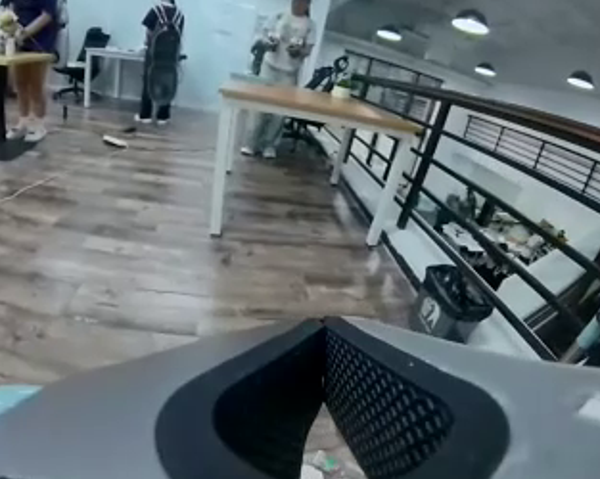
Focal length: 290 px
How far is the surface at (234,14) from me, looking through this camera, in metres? 3.351
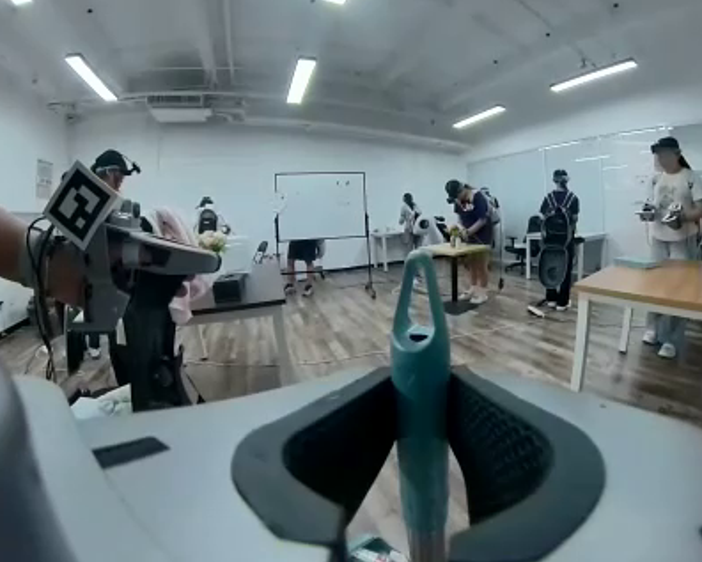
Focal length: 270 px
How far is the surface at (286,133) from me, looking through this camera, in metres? 4.661
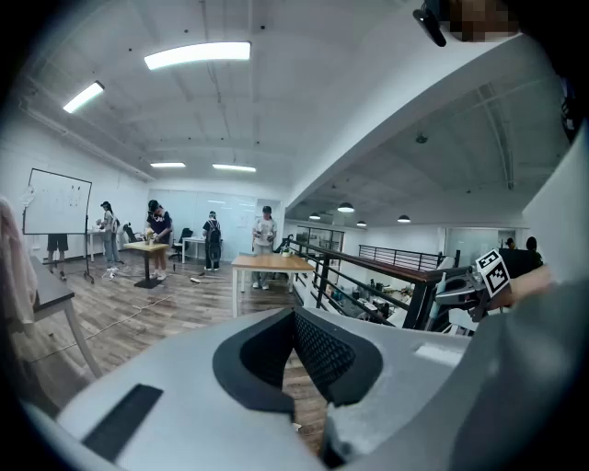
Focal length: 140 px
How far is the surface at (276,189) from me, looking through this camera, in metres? 4.908
